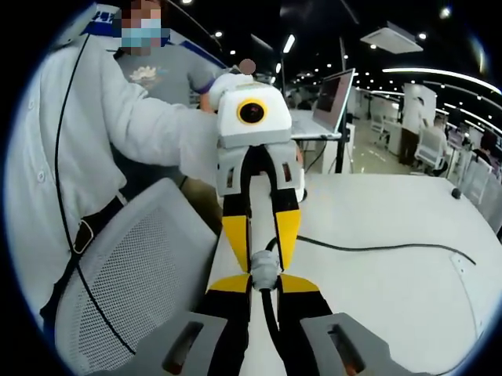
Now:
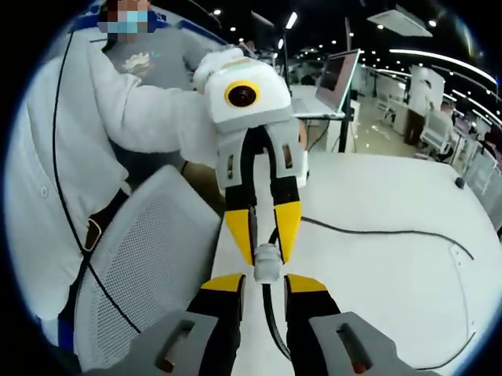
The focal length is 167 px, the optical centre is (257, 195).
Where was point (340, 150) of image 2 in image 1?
[336, 171]
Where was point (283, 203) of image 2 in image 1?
[284, 210]
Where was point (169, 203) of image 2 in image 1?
[165, 216]
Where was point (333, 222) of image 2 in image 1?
[332, 241]
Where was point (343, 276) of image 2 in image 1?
[344, 293]
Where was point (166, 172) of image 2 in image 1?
[164, 185]
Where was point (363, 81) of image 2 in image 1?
[358, 103]
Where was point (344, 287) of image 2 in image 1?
[346, 304]
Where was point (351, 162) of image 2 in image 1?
[347, 182]
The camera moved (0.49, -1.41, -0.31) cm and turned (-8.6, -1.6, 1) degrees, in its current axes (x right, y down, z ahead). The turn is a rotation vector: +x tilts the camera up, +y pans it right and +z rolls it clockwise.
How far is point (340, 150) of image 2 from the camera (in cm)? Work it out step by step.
Match in image 1: (336, 171)
Lens distortion: too large to triangulate
Depth ~ 66.2 cm
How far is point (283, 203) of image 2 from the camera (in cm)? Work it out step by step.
Match in image 1: (284, 210)
Lens distortion: small
With the camera's turn undone = (284, 210) rotated by (8.6, 1.6, -1) degrees = (289, 184)
Shift in y = 184 - 203 = -19 px
Pixels from centre = 184 - 195 = -11 px
Depth = (focal length * move down - pixels from centre * move ahead) / shift = (167 * (-1.41) - (-11) * (-0.31)) / (-19) = (-235.47 - 3.41) / (-19) = -238.88 / (-19) = 12.6 cm
